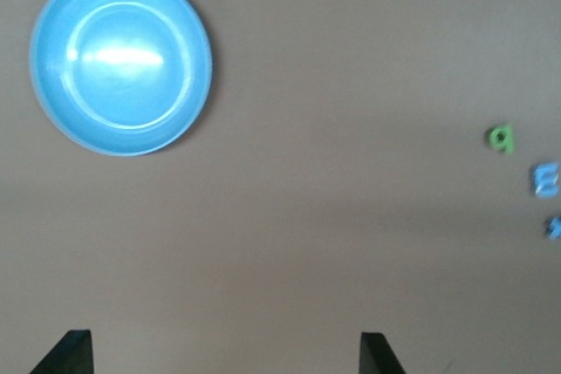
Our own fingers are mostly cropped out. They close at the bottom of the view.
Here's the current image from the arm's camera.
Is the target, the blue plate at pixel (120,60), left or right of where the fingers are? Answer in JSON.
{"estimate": "left"}
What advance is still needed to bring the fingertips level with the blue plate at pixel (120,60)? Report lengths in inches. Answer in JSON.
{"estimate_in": 14.3}
